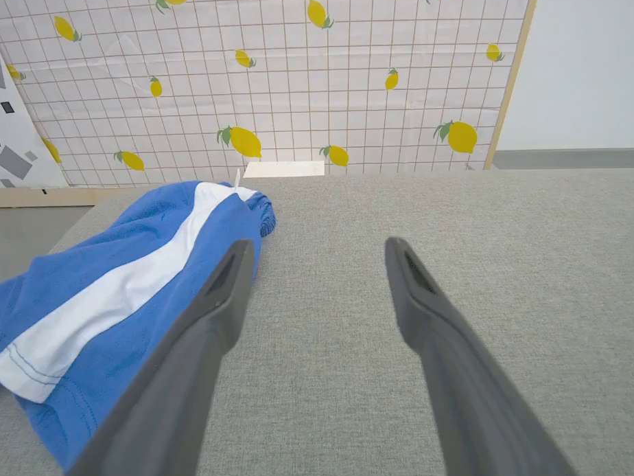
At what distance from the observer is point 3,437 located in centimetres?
20.1

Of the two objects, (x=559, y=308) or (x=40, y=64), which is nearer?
(x=559, y=308)

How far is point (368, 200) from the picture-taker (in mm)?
390

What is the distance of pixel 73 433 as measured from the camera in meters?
0.192

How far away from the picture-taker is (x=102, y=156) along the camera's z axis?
950mm

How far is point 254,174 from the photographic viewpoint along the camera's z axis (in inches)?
36.09

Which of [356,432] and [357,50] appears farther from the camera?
[357,50]

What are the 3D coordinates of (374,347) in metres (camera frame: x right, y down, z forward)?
(0.040, 0.076, 0.237)

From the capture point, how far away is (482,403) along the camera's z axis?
66 millimetres

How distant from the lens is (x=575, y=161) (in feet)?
3.792

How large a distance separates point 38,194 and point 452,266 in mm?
1274

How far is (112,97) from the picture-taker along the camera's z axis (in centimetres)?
84.0

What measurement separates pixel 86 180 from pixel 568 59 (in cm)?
148.1

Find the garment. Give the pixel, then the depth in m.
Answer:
(73, 286), 0.218 m

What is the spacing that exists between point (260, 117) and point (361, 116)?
0.268 metres

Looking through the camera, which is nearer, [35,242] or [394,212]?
[394,212]

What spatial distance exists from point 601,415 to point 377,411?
0.428 feet

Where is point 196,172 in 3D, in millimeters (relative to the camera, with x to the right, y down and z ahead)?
(-358, -196, 983)
